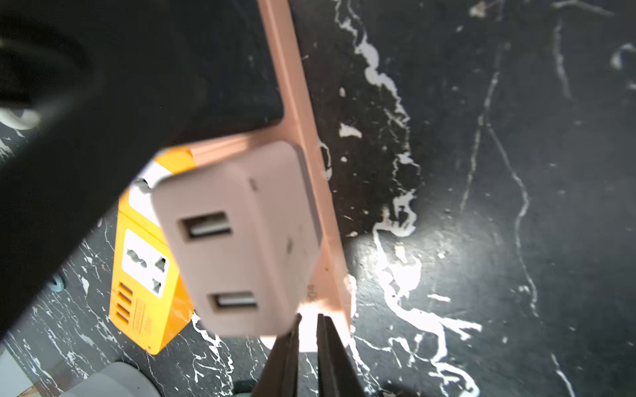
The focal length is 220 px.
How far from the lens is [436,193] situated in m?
0.104

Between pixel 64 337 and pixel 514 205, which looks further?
pixel 64 337

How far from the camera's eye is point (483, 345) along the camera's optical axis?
0.389 feet

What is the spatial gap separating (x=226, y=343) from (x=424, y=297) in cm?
16.1

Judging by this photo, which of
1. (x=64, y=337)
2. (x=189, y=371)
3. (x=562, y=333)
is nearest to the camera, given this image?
(x=562, y=333)

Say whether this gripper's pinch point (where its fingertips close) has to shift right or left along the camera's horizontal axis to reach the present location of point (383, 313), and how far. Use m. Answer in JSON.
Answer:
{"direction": "right", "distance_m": 0.044}

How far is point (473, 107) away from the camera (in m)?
0.090

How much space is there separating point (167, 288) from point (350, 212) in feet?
0.392

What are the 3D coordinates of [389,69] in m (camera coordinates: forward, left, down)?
(0.095, -0.035, -0.052)

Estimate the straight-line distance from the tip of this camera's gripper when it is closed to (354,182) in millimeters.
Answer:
66

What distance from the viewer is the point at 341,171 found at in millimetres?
114

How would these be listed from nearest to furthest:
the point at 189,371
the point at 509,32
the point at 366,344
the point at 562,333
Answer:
the point at 509,32
the point at 562,333
the point at 366,344
the point at 189,371

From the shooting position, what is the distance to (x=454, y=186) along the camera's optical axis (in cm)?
10.1

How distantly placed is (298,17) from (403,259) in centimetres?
12.1

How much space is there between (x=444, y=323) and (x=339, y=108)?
0.397 feet

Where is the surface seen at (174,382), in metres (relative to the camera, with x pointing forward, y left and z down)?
(0.238, 0.144, 0.182)

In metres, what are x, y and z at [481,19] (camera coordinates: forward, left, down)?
(0.082, -0.064, -0.063)

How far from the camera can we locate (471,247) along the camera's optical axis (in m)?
0.106

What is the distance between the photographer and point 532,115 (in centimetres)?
8.6

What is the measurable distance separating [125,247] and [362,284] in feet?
0.481

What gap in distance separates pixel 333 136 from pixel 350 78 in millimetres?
25

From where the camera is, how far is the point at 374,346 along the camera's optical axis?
14.1 centimetres

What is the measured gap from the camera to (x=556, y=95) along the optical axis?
0.269 ft

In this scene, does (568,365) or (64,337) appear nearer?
(568,365)

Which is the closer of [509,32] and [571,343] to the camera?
[509,32]

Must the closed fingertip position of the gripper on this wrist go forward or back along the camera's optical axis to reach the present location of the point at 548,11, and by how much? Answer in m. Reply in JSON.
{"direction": "back", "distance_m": 0.019}

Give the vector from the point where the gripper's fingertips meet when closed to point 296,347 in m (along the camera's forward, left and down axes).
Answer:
(-0.020, 0.005, -0.004)
